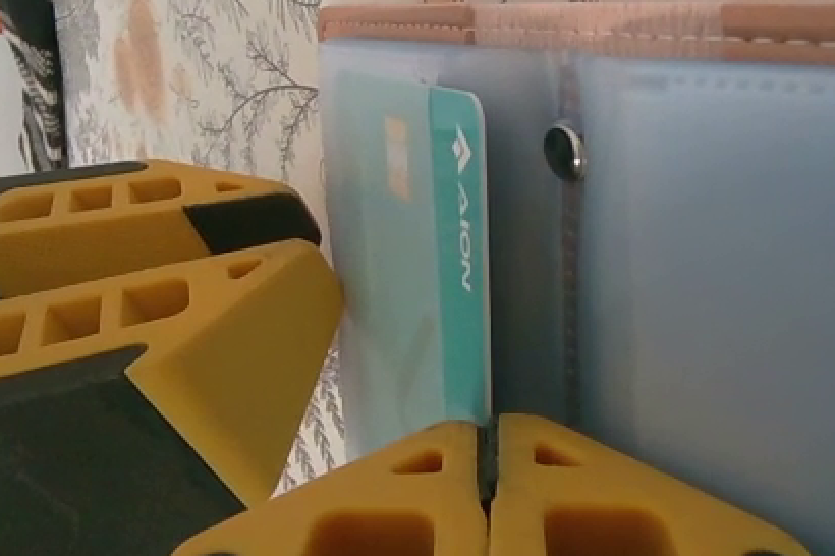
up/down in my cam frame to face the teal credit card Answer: Up.
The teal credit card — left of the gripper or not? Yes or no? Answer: Yes.
